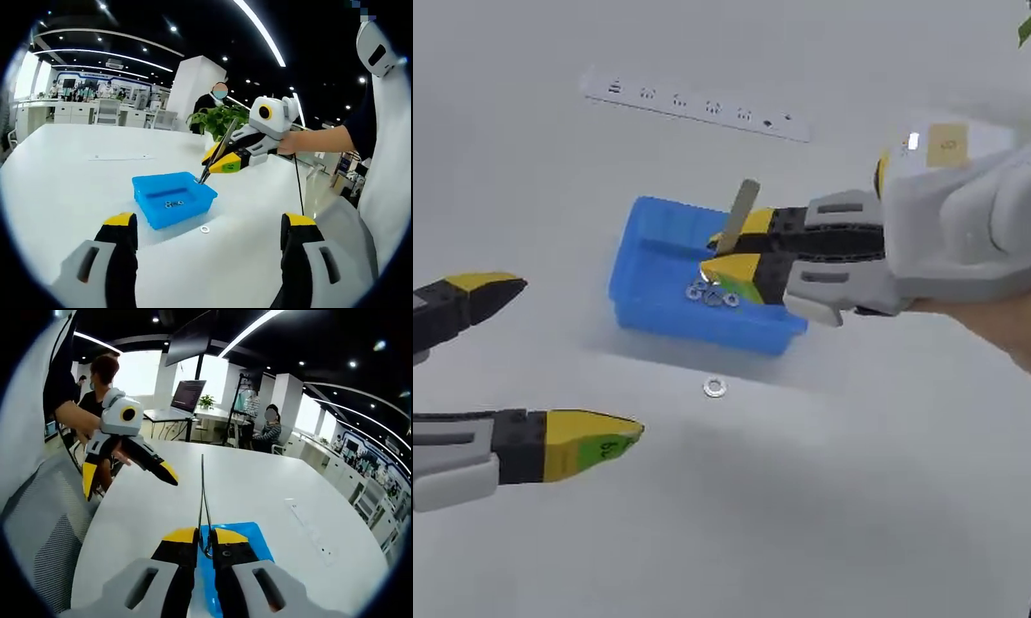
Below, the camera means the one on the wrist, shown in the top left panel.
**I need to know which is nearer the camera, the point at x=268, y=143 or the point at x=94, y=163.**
the point at x=268, y=143

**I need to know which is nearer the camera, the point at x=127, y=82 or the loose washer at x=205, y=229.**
the loose washer at x=205, y=229

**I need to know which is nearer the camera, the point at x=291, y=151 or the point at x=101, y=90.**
the point at x=291, y=151

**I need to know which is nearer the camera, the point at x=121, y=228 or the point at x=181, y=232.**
the point at x=121, y=228

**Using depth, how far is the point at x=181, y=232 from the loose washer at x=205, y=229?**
5.1 centimeters

